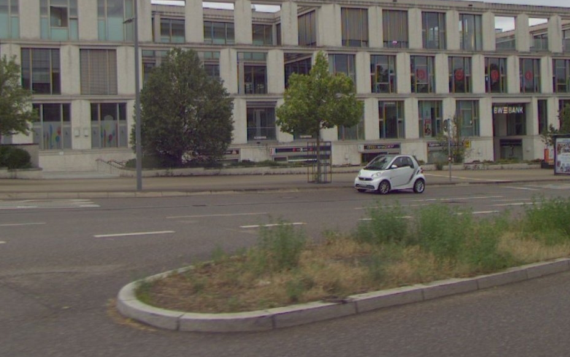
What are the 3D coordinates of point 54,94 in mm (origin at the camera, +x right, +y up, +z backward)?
(-17144, 5908, -43143)

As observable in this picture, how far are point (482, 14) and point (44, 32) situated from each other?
133 ft

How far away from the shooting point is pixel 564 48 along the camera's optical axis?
63830mm

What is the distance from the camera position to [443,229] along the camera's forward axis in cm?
755

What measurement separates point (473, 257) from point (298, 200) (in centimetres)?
1165

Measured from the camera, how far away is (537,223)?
882 cm

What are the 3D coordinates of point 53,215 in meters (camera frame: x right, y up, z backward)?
(-5.34, -0.83, -13.59)

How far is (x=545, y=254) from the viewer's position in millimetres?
7821

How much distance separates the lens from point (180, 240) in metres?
9.25

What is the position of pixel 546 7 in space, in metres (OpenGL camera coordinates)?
(26.22, 16.60, -62.74)

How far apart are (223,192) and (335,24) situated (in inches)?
1366

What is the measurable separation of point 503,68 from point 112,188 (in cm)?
4986

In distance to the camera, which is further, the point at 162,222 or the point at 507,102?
the point at 507,102

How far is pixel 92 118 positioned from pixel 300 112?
23021 mm

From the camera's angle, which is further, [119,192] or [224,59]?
[224,59]

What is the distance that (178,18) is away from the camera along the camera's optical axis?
184 ft

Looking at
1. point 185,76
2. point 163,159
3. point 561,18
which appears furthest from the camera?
point 561,18

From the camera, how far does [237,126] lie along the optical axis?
49292mm

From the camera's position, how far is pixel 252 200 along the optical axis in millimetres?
18375

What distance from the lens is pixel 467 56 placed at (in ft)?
194

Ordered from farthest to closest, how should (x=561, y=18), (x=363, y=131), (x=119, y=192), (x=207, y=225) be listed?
(x=561, y=18)
(x=363, y=131)
(x=119, y=192)
(x=207, y=225)

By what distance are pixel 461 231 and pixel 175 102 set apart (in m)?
24.7

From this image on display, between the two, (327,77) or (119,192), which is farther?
(327,77)
